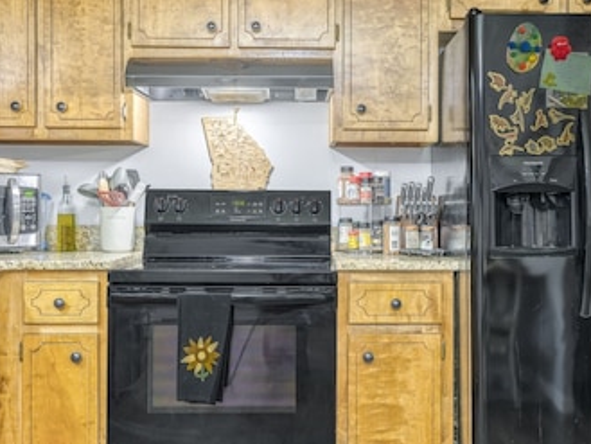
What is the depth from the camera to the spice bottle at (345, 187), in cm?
295.2
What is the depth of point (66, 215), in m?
2.846
